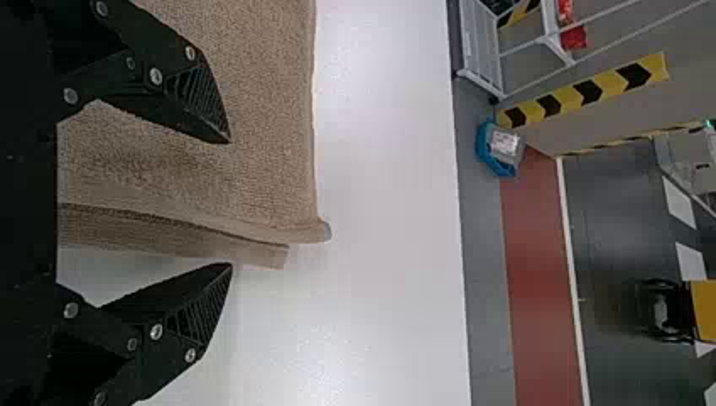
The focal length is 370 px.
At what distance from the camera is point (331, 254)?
0.270 meters

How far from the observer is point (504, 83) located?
6.983ft

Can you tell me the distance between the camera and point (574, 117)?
2.031 metres

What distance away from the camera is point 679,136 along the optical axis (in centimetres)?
515.2

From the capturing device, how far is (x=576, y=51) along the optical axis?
1794 millimetres

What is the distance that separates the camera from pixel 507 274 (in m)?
1.957

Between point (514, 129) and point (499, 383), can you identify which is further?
point (514, 129)

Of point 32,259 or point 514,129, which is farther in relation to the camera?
point 514,129

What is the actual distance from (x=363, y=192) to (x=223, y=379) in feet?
0.540

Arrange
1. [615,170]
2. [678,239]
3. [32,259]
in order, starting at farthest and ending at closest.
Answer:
1. [678,239]
2. [615,170]
3. [32,259]

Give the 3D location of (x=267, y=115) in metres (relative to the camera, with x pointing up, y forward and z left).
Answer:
(0.059, 0.252, 0.066)

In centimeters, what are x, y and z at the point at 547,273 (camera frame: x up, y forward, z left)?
(-45.0, 229.2, -115.9)

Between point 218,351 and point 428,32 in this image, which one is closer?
point 218,351

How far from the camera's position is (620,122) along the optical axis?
2.052 m

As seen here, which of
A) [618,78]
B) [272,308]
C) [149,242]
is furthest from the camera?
[618,78]

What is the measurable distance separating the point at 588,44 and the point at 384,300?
2018 mm

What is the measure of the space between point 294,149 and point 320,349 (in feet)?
0.456

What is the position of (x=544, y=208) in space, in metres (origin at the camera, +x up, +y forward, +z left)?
(-0.049, 2.418, -1.199)

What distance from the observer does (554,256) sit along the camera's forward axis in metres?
2.398

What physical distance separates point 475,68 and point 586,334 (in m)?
1.978

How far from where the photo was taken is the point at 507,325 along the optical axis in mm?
1872

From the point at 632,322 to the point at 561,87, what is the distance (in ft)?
8.437

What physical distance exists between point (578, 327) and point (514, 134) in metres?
1.455
